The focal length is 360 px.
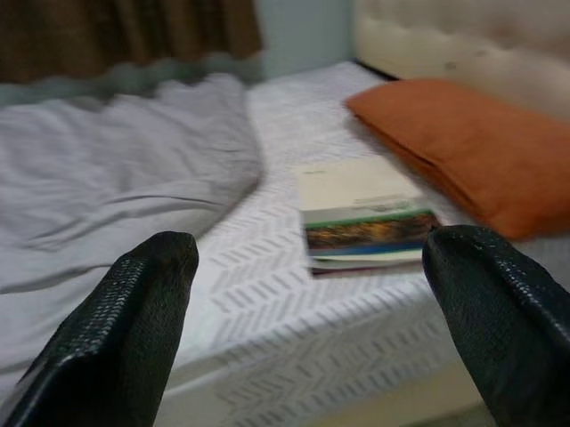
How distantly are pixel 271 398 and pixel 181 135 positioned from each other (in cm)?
59.4

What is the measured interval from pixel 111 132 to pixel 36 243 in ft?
1.452

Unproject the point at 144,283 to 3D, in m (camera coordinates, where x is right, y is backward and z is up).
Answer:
(-0.028, -0.070, -0.014)

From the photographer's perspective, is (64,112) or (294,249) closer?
(294,249)

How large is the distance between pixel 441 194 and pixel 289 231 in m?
0.251

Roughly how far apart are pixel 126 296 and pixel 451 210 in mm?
551

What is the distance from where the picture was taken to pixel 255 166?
696 mm

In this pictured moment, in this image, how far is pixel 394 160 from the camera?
2.237ft

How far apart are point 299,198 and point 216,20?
718mm

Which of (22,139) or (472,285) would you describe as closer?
(472,285)

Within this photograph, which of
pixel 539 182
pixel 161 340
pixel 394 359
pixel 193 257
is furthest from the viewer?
pixel 394 359

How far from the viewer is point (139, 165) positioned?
74.7 centimetres

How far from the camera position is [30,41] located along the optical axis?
97.2 centimetres

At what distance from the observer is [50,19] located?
0.881 metres

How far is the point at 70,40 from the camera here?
906mm

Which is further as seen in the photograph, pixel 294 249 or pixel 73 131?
pixel 73 131

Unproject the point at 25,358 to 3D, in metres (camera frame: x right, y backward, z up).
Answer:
(-0.274, -0.374, -0.152)

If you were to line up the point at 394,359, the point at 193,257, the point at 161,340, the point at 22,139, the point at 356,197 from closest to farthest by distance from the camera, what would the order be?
the point at 161,340, the point at 193,257, the point at 394,359, the point at 356,197, the point at 22,139

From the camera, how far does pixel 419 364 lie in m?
0.528

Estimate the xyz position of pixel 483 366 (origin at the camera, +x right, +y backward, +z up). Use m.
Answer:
(0.040, -0.074, -0.032)

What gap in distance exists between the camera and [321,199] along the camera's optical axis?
61.4 centimetres

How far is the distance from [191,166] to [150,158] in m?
0.136

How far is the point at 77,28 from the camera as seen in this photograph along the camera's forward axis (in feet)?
2.948
